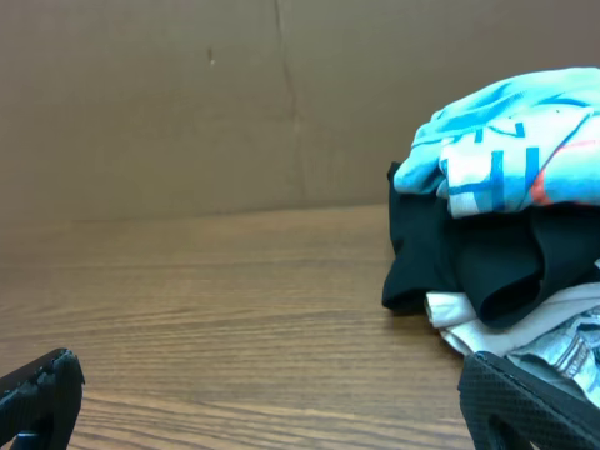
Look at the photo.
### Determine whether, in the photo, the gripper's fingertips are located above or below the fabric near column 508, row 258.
Below.

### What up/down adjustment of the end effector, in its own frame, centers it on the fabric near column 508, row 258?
2.6 inches down.

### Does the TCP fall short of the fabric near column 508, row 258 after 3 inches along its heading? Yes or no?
Yes.

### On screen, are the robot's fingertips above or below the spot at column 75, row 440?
Above.

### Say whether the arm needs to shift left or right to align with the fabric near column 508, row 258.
Right.

